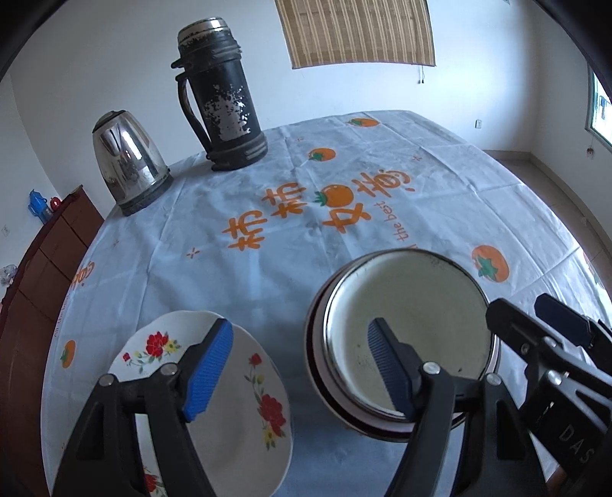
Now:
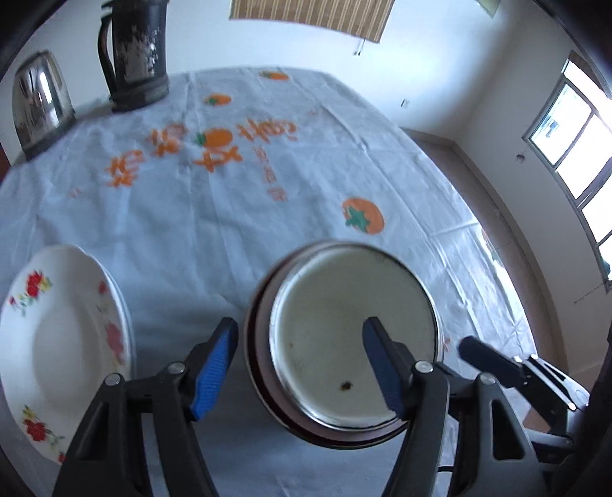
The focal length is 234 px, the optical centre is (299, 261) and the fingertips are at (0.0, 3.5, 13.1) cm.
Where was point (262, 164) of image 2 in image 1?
[391, 221]
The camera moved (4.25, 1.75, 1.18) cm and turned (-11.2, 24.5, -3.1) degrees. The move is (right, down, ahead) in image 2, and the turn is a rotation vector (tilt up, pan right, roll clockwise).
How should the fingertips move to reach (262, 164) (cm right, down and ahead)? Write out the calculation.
Same point in image 1: (391, 221)
Lens distortion: too large to triangulate
Estimated depth ≈ 26.4 cm
Right of the camera ≈ -4.5 cm
Down from the camera ≈ -11.8 cm
Offset = (right, down, depth) - fingertips = (-4.5, -11.8, 26.4) - (0.0, 3.5, 13.1) = (-4.5, -15.3, 13.3) cm
Between the fingers? no
